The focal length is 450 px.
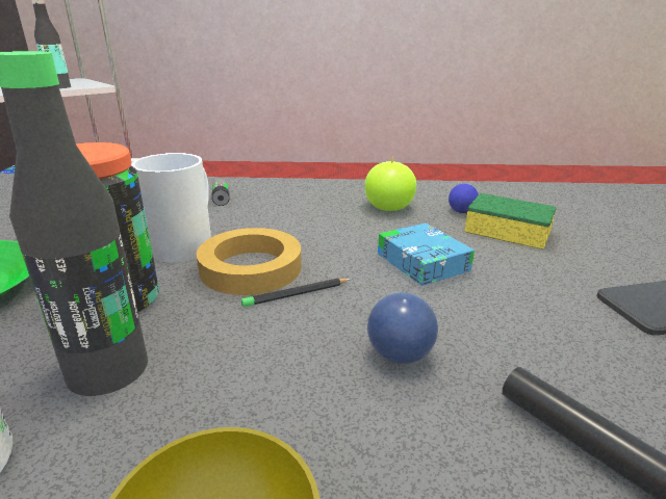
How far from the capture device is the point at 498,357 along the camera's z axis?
37.8 centimetres

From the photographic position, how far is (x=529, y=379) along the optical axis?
318mm

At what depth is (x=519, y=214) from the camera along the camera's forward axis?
564 millimetres

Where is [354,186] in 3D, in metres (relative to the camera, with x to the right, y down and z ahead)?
(0.036, -0.107, 0.763)

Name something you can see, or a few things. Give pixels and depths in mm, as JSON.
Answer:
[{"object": "ball", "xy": [462, 198], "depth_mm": 637}, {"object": "mug", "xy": [175, 204], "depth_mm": 488}, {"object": "box", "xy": [425, 253], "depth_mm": 487}]

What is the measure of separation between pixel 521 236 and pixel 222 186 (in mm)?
425

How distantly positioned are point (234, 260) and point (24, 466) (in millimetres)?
283

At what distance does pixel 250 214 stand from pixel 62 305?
1.201 feet

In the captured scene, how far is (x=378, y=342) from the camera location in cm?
34.9

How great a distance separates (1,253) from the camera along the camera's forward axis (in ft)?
1.644

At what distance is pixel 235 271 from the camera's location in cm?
45.2

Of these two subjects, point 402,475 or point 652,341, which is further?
point 652,341

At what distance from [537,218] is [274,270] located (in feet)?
1.083

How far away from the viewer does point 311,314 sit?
16.90 inches

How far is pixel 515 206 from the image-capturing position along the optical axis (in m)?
0.589

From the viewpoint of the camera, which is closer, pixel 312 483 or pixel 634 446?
pixel 312 483

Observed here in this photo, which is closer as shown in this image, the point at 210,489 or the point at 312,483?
the point at 312,483

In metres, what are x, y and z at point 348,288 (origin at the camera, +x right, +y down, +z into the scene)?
(0.016, 0.041, 0.472)
